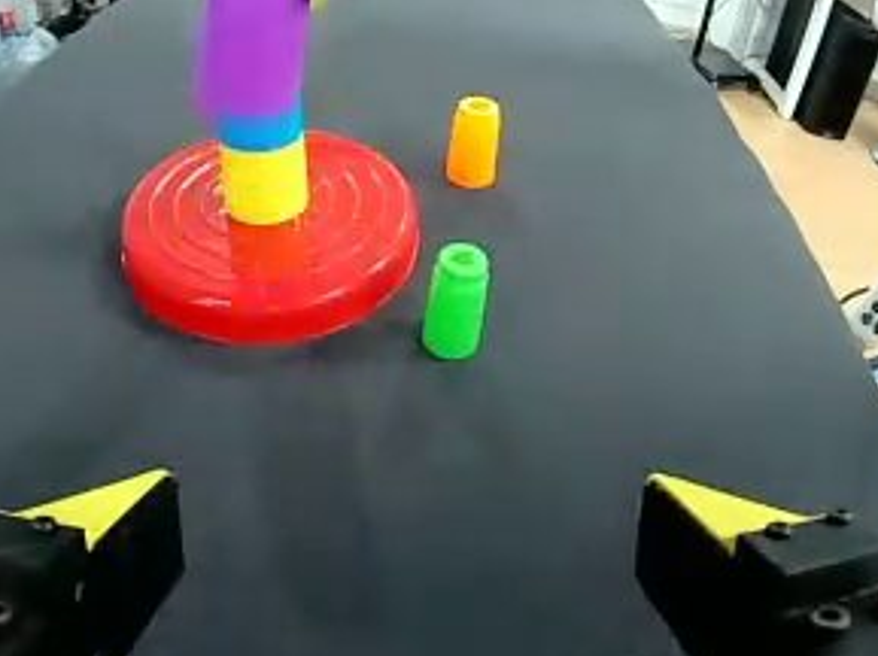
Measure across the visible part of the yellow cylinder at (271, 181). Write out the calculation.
Actual size: about 4.4 cm
Edges: (222, 186), (304, 179)
Size in pixels = sqrt((304 - 222)^2 + (186 - 179)^2) = 82 px
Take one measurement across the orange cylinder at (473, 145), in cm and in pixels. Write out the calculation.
Actual size: about 6.0 cm
Edges: (470, 187), (478, 96)
Size in pixels = sqrt((478 - 470)^2 + (187 - 96)^2) = 91 px
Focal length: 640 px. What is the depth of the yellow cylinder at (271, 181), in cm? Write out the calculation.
Depth = focal length * actual size / size in pixels = 640 * 4.4 / 82 = 34.3 cm
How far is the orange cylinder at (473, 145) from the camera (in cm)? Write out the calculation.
Depth = focal length * actual size / size in pixels = 640 * 6.0 / 91 = 42.2 cm
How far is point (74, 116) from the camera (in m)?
0.467
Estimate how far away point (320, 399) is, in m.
0.282
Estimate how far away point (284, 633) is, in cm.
19.7
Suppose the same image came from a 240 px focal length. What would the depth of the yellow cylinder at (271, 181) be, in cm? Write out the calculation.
Depth = focal length * actual size / size in pixels = 240 * 4.4 / 82 = 12.9 cm
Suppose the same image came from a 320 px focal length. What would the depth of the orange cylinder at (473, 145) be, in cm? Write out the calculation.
Depth = focal length * actual size / size in pixels = 320 * 6.0 / 91 = 21.1 cm
